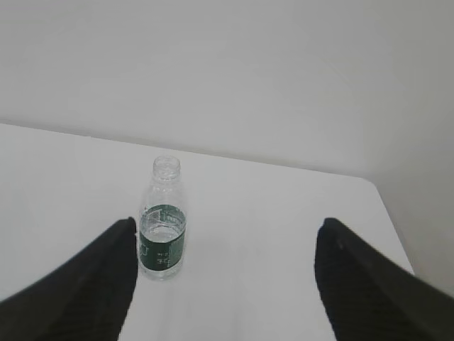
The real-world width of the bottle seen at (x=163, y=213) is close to 2.1 in.
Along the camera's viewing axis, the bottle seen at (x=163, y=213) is 16.0 in out.
